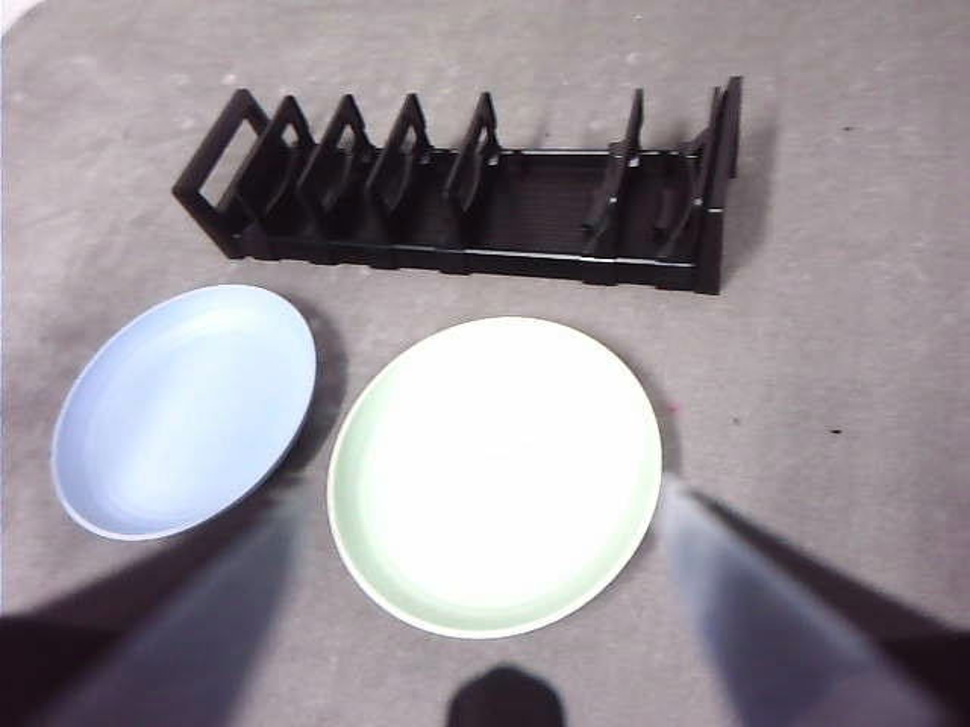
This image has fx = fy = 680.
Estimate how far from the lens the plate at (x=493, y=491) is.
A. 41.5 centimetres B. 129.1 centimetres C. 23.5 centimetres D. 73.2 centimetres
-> A
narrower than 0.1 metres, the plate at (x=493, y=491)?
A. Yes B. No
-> B
